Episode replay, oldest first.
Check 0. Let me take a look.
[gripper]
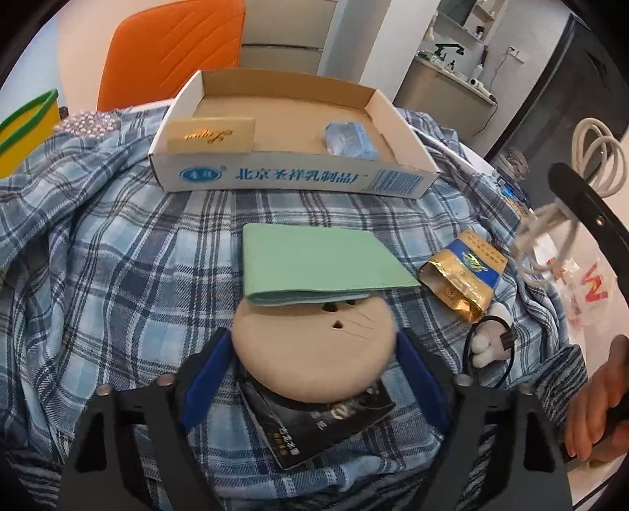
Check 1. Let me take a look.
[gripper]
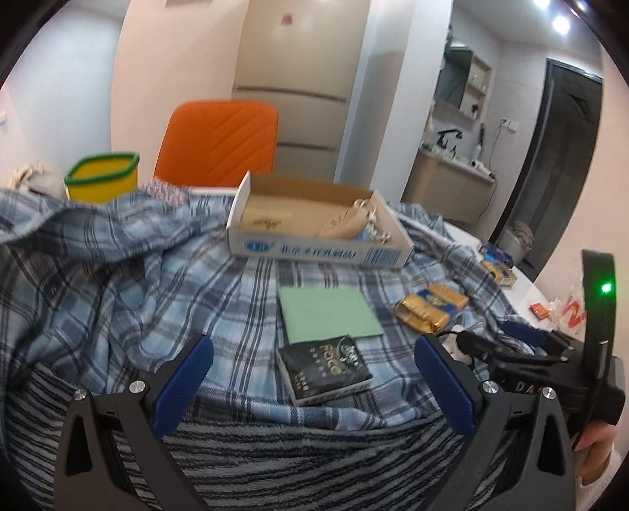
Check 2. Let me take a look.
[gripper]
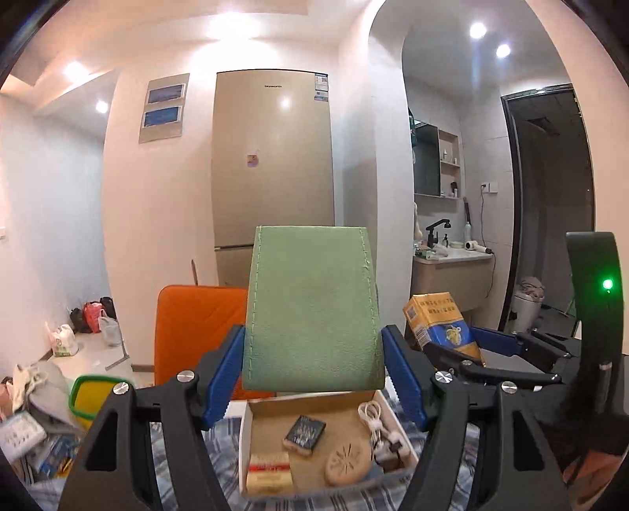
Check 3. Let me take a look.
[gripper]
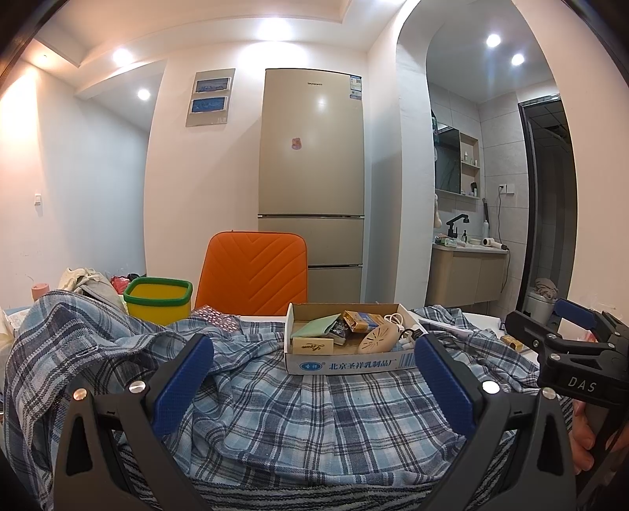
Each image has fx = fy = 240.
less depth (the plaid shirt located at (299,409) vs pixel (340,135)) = plaid shirt located at (299,409)
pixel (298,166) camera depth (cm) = 108.4
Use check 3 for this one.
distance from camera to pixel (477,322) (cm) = 50.3
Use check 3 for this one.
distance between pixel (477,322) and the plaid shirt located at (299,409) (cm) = 49.8
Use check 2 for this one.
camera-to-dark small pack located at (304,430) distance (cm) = 32.3
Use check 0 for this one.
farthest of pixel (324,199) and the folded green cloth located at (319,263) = pixel (324,199)
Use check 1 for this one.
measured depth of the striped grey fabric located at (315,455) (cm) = 10.6
